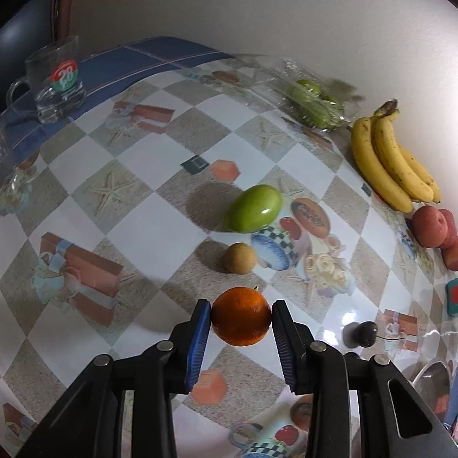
is the green fruit at column 254, row 209 narrow enough for a gripper opening of 6 centimetres?
Yep.
What is the camera-frame offset (left/right, up/down, forward/back) of the green fruit at column 254, row 209 relative to the small tan fruit at column 240, row 258? (Unit: cm)
right by 1.1, then up by 3.8, then forward by 0.6
